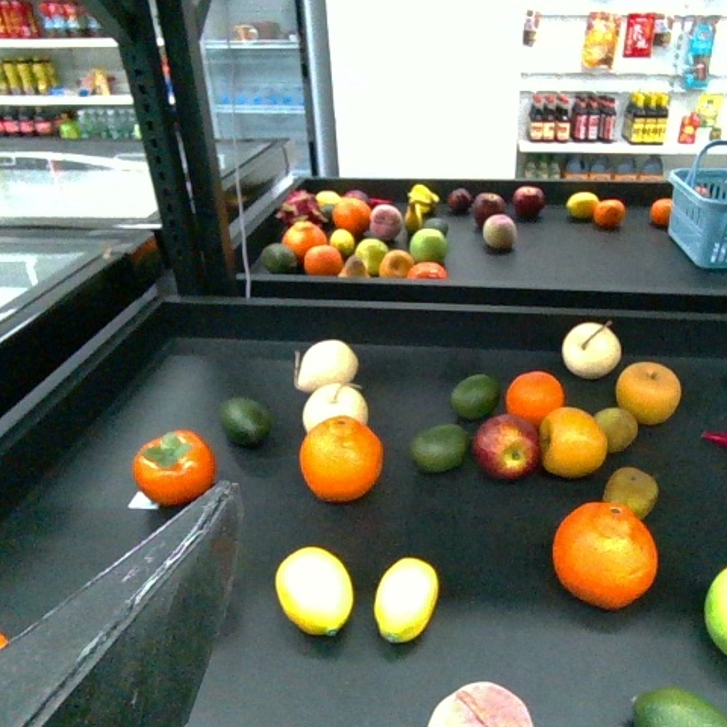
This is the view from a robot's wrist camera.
gripper aperture needed for the apple? Answer in centimeters. Tell me briefly. About 7.9 cm.
Find which of the slimmer lemon and the persimmon lies farther from the camera. Tell me briefly. The persimmon.
Can you estimate how wide the slimmer lemon actually is? Answer in centimeters. Tell me briefly. About 5.7 cm across.
At what distance from the camera does the apple appear? Answer in centimeters. Tell me briefly. It's roughly 71.8 cm from the lens.
